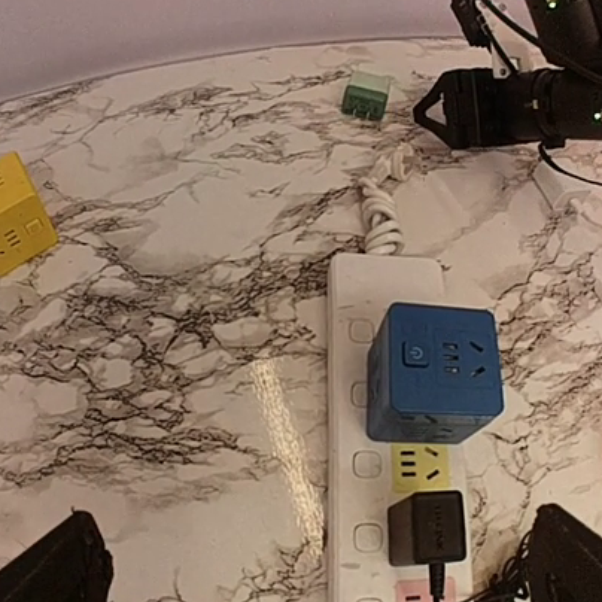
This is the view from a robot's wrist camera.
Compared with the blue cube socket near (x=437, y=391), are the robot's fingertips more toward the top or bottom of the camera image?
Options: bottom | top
bottom

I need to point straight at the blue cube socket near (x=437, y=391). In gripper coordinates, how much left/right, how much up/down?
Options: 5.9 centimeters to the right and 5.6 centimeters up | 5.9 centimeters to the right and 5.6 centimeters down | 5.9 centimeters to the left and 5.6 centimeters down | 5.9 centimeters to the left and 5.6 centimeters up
5.9 centimeters to the right and 5.6 centimeters down

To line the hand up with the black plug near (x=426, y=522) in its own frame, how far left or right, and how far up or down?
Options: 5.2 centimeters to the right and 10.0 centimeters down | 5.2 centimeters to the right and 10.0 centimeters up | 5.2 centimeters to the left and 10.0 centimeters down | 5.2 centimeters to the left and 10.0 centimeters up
5.2 centimeters to the right and 10.0 centimeters down

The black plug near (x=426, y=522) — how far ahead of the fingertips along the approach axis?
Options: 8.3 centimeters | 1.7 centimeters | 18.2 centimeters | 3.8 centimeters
8.3 centimeters

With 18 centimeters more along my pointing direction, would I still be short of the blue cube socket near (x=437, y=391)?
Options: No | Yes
No

